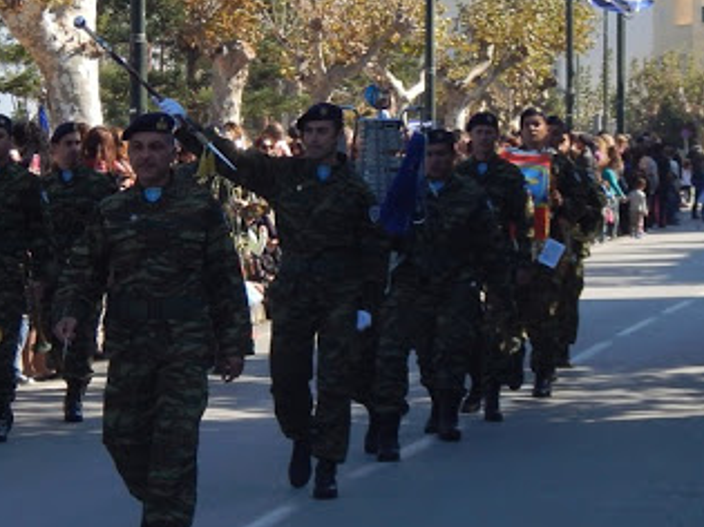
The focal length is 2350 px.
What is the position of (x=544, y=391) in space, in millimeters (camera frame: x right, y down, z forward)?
(1349, 902, 16527)

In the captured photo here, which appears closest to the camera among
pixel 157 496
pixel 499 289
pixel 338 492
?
pixel 157 496

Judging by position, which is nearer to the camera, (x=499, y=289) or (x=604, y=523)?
(x=604, y=523)

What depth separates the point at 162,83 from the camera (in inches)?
2553

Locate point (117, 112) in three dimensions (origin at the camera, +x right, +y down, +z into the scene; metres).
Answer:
(-6.75, -4.34, 67.45)

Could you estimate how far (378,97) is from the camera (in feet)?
98.6

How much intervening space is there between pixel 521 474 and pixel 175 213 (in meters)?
3.59

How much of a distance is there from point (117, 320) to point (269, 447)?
425 cm

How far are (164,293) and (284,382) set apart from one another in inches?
88.5

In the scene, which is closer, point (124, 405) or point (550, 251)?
point (124, 405)

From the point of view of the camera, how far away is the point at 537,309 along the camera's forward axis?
53.9ft

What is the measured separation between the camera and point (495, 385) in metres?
15.1

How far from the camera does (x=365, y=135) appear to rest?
23.1 metres

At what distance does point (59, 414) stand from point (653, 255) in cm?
2256

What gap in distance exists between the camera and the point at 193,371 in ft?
31.0

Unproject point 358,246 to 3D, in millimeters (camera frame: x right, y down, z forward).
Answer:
(34, -84, 11823)

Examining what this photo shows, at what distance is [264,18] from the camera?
63567 mm

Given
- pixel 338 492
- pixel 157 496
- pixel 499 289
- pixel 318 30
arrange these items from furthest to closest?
1. pixel 318 30
2. pixel 499 289
3. pixel 338 492
4. pixel 157 496

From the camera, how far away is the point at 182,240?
9.50m

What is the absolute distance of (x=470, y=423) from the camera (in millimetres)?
14836

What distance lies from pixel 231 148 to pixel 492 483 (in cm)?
223

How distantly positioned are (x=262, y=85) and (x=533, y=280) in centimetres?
5650

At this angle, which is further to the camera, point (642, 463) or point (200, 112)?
point (200, 112)
